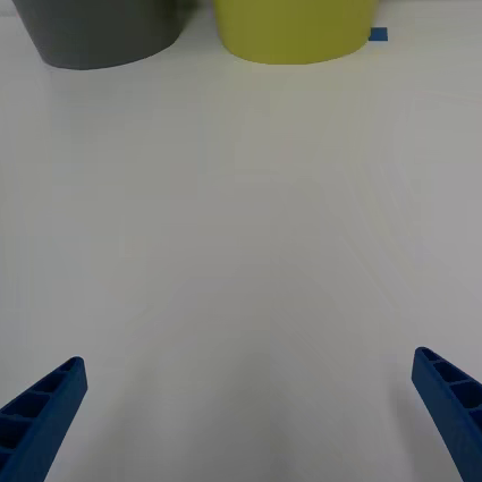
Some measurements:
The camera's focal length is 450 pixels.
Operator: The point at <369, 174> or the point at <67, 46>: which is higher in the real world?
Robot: point at <67, 46>
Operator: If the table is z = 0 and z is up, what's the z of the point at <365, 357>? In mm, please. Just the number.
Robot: 0
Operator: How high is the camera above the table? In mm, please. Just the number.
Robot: 175
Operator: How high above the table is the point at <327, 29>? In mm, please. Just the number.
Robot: 30
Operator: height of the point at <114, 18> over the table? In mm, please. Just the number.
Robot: 44
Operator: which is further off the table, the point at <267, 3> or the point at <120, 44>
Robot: point at <267, 3>
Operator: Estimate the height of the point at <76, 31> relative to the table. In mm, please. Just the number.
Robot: 38
